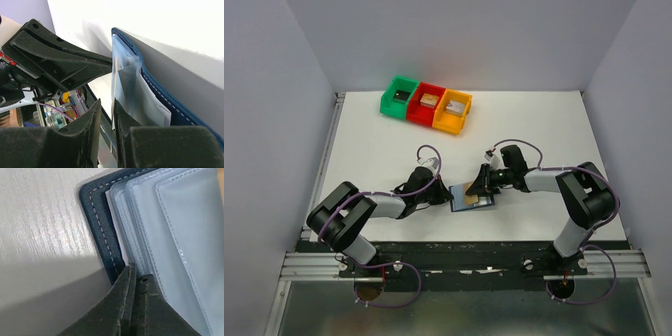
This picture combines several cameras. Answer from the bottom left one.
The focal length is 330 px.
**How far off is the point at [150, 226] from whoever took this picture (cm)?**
Roughly 14.3 cm.

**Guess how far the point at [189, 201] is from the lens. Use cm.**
Roughly 14.6 cm.

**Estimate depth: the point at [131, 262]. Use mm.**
Roughly 148 mm.

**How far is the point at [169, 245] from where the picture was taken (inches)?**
Roughly 5.8 in.

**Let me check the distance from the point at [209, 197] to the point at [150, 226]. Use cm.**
Roughly 3.2 cm.

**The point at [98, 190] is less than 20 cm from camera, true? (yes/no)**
Yes.

